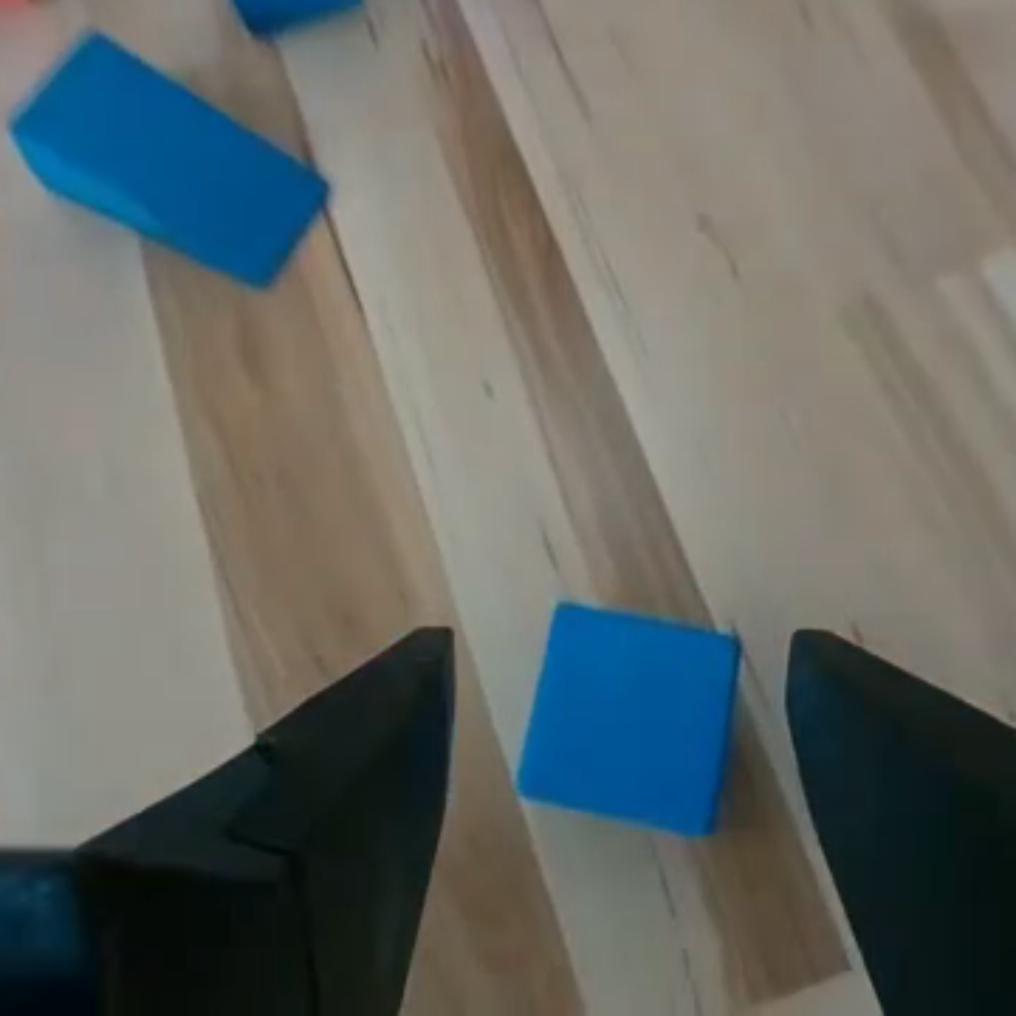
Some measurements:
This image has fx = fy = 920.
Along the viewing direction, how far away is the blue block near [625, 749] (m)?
About 0.150 m.
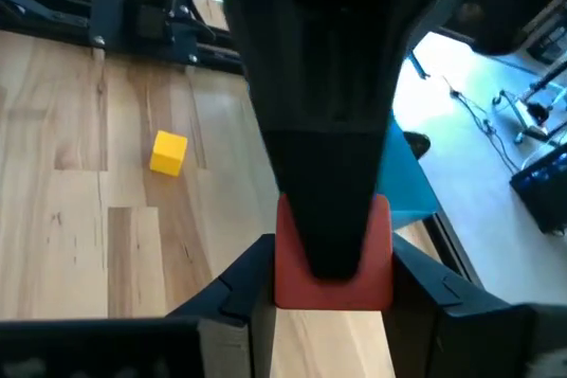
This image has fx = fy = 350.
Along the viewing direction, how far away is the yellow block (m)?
About 0.342 m.
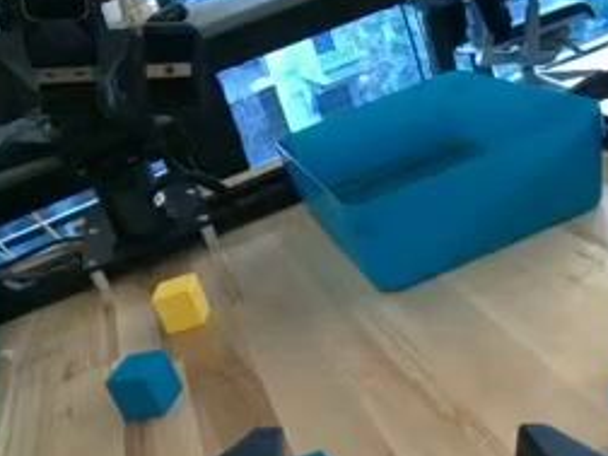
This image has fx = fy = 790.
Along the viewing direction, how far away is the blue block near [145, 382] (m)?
About 0.459 m.
